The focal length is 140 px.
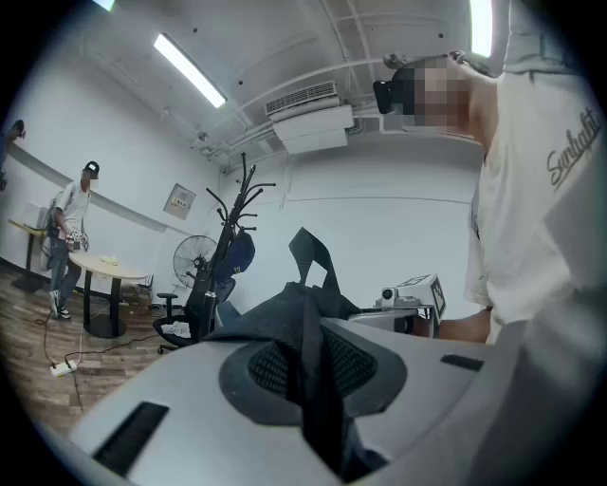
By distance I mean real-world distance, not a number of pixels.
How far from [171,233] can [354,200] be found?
9.815 feet

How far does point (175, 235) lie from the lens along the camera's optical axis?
6.883 ft

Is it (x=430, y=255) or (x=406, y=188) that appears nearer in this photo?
(x=430, y=255)

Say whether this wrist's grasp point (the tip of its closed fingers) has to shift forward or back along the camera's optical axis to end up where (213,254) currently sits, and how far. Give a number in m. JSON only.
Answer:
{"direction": "forward", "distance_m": 0.564}

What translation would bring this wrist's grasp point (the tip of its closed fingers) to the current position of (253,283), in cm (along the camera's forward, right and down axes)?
(163.9, -66.5, 45.5)

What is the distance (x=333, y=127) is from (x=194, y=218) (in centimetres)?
283.1

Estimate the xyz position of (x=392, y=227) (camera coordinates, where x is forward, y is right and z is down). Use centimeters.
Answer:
(127.2, 85.6, -16.2)

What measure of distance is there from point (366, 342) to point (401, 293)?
17.6 cm

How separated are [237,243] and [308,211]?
1.163 metres

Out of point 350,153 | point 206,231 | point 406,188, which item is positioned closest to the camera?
point 406,188

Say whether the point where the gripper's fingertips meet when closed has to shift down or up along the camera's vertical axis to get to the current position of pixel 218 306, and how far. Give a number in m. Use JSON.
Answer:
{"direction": "down", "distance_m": 0.447}

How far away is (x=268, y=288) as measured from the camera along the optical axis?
1638mm

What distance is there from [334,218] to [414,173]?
1.082 meters

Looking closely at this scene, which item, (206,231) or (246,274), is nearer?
(246,274)

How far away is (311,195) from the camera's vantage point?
1.750 m

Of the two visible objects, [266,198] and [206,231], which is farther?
[206,231]

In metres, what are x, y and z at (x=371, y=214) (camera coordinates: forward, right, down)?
(1.385, 0.686, -0.299)

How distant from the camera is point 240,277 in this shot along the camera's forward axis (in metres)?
1.870

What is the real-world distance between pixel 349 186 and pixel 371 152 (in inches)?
23.58

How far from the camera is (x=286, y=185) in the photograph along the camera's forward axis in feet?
6.479

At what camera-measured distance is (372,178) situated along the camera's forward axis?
4.832 ft

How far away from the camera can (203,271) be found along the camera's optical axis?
4.950 ft

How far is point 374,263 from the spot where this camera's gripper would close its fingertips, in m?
1.321

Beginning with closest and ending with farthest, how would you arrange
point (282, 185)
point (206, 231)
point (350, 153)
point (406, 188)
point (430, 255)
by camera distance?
point (430, 255) → point (406, 188) → point (350, 153) → point (282, 185) → point (206, 231)

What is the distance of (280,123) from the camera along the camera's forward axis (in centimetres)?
146.2

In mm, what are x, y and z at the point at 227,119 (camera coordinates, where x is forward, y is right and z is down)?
(1646, -1209, -1948)

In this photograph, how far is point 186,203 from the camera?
2.192m
